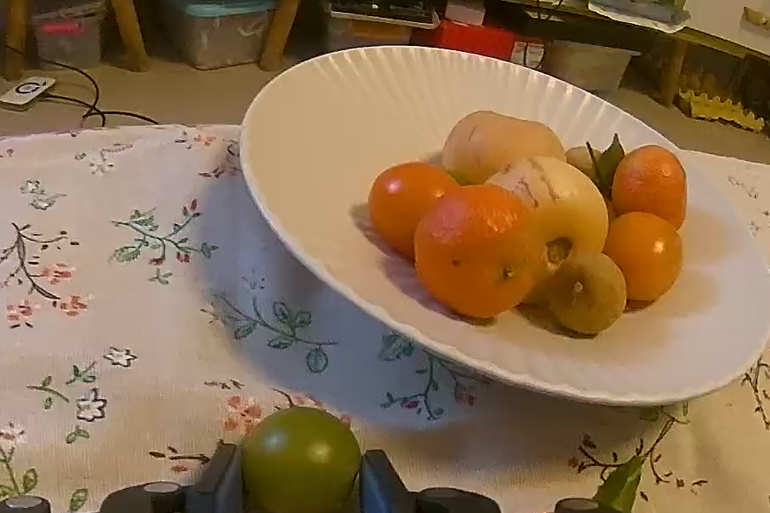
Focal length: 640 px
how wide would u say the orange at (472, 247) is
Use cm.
3.3 centimetres.
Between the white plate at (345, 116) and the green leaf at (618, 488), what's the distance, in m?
0.176 metres.
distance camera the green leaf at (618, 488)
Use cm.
17.3 centimetres.
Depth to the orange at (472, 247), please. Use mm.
167 millimetres.
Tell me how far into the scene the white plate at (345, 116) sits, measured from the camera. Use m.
0.252 metres.
